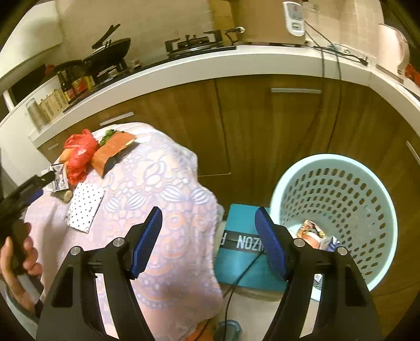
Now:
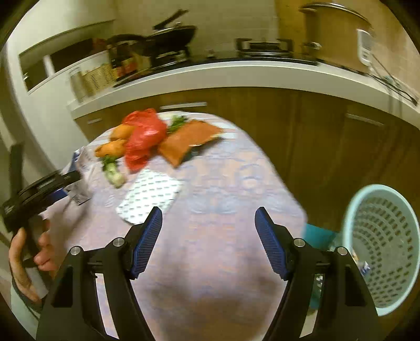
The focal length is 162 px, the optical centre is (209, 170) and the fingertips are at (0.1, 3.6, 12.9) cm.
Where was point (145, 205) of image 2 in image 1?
[80, 212]
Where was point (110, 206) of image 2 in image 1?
[63, 218]
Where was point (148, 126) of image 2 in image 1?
[81, 146]
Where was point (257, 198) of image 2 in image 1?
[156, 192]
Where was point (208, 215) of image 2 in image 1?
[120, 212]
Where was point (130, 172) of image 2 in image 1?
[74, 187]
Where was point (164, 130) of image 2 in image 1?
[94, 147]
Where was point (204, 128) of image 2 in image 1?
[122, 138]
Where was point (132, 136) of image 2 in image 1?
[71, 157]
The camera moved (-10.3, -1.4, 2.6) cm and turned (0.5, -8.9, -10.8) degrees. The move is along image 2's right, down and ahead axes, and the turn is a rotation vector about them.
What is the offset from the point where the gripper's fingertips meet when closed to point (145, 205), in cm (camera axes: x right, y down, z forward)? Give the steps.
Match in image 1: (80, 212)
Lens distortion: too large to triangulate
Depth: about 20.2 cm
Right of the camera: about -8.7 cm
Down from the camera: about 4.8 cm
From the fingertips = (right, down, depth) - fingertips = (-8.7, 4.8, 20.2) - (0.1, 3.6, 12.9) = (-8.8, 1.2, 7.3) cm
Between the fingers? no
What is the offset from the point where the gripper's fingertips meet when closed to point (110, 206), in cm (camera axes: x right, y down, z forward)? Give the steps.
Match in image 1: (63, 218)
Lens distortion: too large to triangulate
Depth: about 22.6 cm
Right of the camera: about -16.4 cm
Down from the camera: about 5.8 cm
From the fingertips = (right, down, depth) - fingertips = (-16.4, 5.8, 22.6) - (0.1, 3.6, 12.9) = (-16.5, 2.2, 9.7) cm
Between the fingers? no
